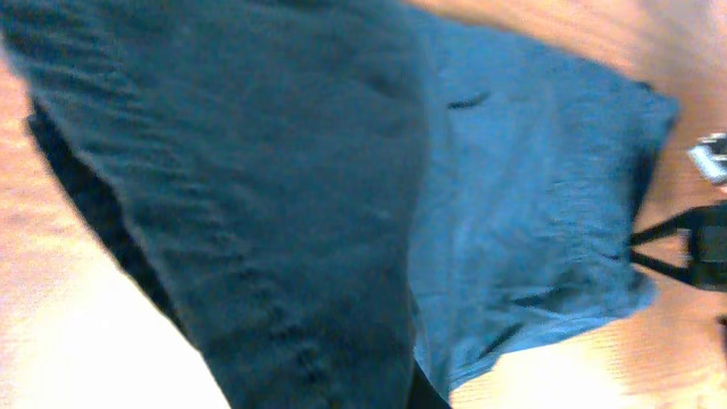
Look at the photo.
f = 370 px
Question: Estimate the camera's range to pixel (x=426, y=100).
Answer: 28.1 cm.

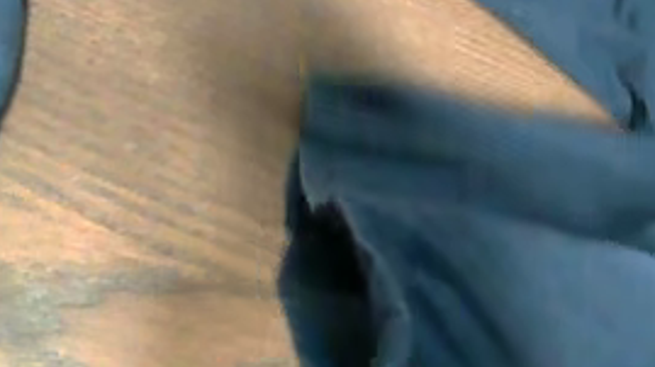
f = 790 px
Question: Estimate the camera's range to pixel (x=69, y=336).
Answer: 28.0 cm.

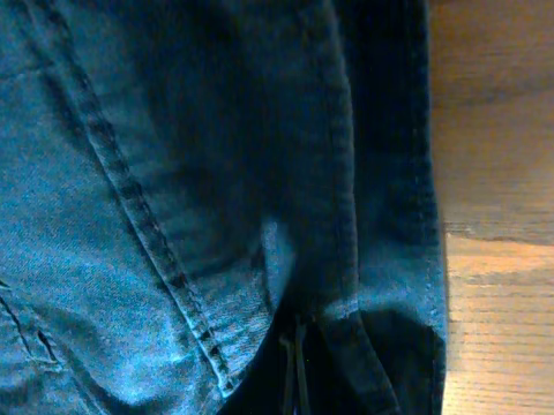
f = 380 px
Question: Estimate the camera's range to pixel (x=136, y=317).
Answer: 11.1 cm.

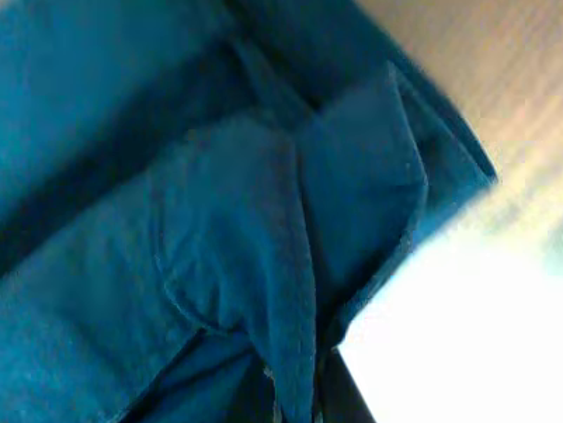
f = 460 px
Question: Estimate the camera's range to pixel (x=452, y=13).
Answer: 19.6 cm.

